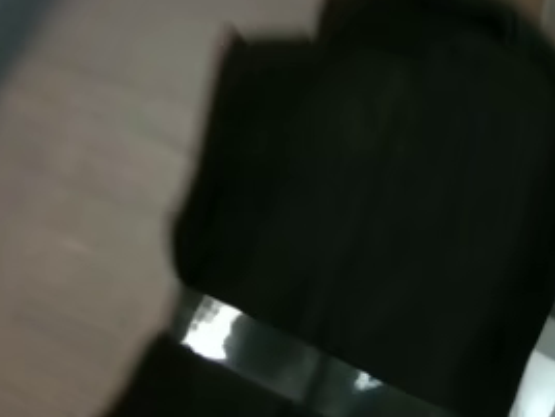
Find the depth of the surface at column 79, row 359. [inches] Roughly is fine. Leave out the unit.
10

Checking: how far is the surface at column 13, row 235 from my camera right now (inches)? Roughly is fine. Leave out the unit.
11

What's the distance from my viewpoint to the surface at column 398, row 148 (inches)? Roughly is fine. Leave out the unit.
6

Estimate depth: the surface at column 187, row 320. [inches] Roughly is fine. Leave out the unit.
6

